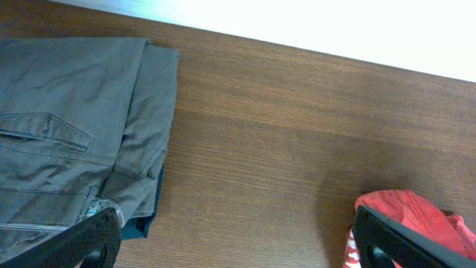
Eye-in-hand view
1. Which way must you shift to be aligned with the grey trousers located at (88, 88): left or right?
Left.
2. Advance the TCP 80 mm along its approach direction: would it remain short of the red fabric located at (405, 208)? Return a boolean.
True
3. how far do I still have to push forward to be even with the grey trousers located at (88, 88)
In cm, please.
22.2 cm.
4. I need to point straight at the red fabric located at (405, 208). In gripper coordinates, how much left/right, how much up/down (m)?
0.230 m to the right; 0.164 m down.
